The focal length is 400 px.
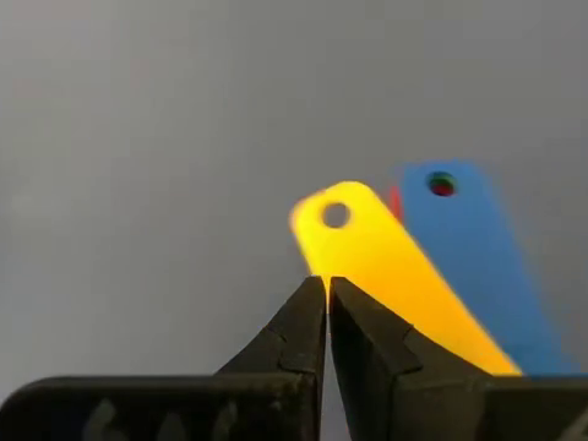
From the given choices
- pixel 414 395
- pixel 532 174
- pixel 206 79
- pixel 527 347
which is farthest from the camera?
pixel 206 79

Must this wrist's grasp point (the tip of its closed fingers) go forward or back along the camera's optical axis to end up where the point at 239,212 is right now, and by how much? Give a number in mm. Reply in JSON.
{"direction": "forward", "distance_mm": 97}

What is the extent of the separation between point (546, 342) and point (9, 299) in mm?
243

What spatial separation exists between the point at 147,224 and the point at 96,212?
0.031m

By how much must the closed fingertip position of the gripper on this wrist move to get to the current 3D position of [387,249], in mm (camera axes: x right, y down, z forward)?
(19, -12, 11)

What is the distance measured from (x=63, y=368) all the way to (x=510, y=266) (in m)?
0.207

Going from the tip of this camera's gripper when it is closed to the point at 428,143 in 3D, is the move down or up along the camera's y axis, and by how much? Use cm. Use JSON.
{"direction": "up", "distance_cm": 6.0}

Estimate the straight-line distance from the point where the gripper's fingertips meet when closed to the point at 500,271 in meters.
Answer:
0.055

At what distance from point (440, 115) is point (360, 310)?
162 millimetres

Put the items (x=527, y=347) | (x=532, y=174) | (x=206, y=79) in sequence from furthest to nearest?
1. (x=206, y=79)
2. (x=532, y=174)
3. (x=527, y=347)

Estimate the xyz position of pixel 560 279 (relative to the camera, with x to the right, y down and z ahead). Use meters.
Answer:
(0.125, 0.028, 0.185)

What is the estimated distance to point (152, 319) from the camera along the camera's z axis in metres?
0.198

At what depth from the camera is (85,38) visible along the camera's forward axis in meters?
0.242

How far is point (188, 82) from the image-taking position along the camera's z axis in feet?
0.749

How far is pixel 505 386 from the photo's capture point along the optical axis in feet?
0.115

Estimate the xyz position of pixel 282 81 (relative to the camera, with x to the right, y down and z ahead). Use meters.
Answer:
(-0.007, -0.078, 0.223)

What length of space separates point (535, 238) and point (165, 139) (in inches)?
7.78

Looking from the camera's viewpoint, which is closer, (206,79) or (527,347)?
(527,347)

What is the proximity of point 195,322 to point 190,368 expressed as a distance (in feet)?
0.071

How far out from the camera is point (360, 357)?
7.3 centimetres

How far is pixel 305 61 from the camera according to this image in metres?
0.225

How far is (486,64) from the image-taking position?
216 mm

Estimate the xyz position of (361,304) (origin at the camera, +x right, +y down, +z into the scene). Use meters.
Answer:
(0.015, 0.018, 0.086)

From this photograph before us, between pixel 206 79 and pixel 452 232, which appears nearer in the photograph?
pixel 452 232

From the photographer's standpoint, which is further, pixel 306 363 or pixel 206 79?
pixel 206 79

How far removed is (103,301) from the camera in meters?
0.202

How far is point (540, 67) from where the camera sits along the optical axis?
0.213 m
